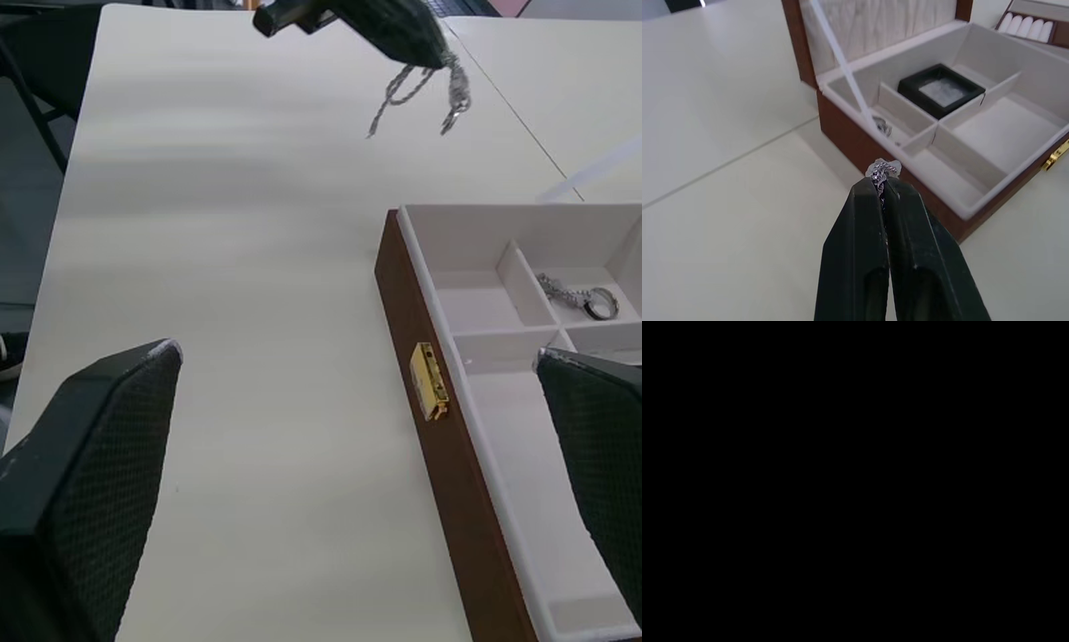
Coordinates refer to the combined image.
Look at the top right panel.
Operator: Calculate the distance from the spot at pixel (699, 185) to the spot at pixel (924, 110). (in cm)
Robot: About 24.3 cm.
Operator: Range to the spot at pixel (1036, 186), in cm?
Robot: Maybe 24.5 cm.
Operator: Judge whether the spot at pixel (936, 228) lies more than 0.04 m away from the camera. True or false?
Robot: True.
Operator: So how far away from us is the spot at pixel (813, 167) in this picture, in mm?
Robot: 259 mm.
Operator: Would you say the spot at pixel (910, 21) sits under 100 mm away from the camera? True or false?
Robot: False.
